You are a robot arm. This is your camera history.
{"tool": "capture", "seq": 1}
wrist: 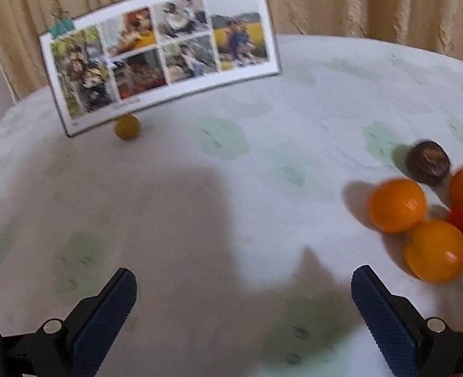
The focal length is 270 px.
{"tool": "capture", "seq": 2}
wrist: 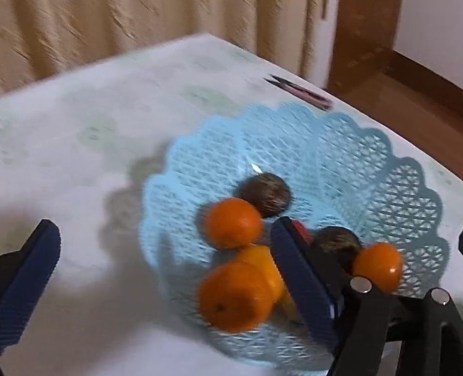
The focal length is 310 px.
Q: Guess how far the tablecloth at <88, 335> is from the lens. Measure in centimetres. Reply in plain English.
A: Roughly 17.5 cm from the viewpoint.
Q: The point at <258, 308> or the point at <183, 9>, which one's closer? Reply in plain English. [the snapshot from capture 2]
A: The point at <258, 308> is in front.
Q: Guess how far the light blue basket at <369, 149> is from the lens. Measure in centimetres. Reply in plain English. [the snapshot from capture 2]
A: It's roughly 25.1 cm from the lens.
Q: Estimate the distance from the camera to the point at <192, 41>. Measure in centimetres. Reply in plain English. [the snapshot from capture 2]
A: Close to 47.6 cm.
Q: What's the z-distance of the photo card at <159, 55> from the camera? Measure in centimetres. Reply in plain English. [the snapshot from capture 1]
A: Somewhere near 28.5 cm.
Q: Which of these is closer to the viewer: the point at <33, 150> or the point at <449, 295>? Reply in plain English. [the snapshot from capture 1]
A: The point at <449, 295> is closer to the camera.
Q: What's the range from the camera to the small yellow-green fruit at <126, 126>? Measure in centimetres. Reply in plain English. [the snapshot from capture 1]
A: Looks like 25.4 cm.
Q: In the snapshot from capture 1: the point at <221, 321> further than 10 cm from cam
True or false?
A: True
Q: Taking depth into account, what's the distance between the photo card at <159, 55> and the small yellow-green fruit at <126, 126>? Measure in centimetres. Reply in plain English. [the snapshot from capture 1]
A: My estimate is 10.2 cm.
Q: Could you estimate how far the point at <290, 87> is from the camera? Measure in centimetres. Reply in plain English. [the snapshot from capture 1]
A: That's 30.1 cm.
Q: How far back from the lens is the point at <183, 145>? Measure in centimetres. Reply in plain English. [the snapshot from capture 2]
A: About 22.6 cm from the camera.
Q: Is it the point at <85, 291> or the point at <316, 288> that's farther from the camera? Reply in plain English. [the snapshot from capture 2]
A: The more distant is the point at <85, 291>.
